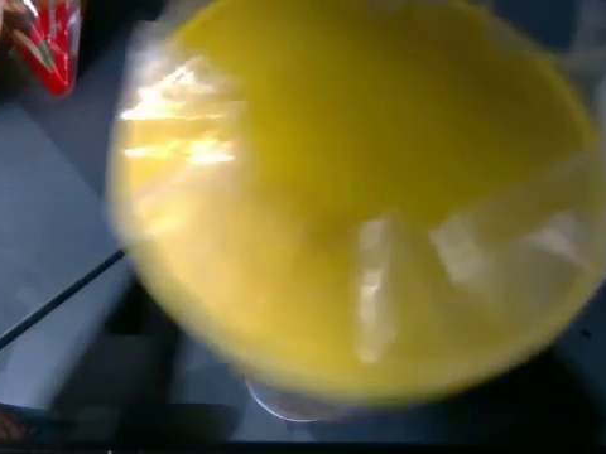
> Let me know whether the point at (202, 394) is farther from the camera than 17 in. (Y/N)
N.
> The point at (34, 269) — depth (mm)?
Looks like 257 mm.
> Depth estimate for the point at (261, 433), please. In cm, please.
Maybe 22.2 cm.
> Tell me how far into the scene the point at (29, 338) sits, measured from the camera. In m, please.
I'd say 0.235 m.
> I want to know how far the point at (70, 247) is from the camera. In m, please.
About 0.266 m.
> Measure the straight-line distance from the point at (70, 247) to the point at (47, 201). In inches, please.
roughly 1.8 in
